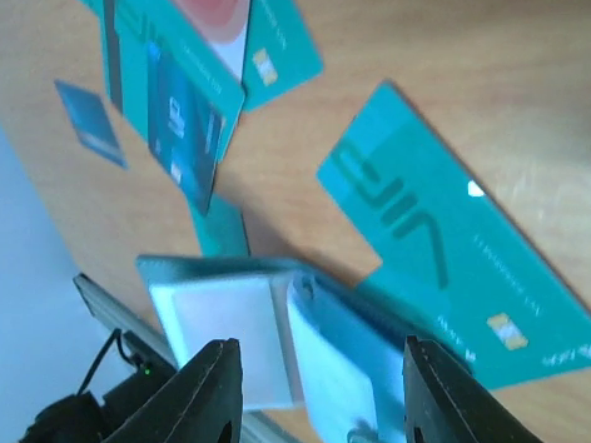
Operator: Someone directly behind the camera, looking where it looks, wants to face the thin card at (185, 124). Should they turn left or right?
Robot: left
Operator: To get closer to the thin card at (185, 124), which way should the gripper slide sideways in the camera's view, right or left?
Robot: left
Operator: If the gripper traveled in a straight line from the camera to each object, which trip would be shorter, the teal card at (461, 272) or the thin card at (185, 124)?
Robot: the teal card
